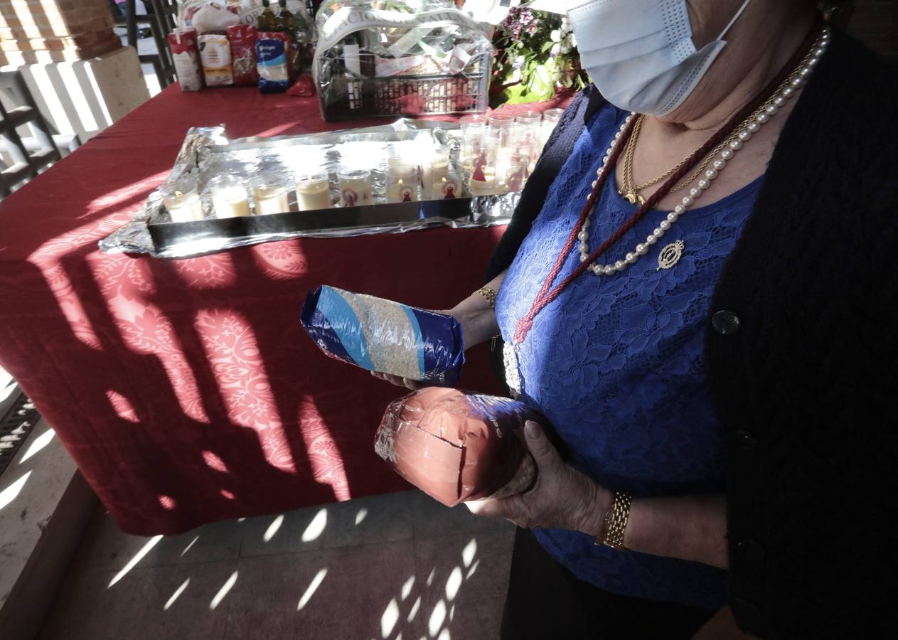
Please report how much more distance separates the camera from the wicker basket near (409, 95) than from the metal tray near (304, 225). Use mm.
Something like 402 mm.
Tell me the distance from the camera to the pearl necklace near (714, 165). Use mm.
Looks like 495 mm.
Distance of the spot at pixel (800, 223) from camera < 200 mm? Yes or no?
no
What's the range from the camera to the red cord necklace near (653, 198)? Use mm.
Depth: 524 mm.
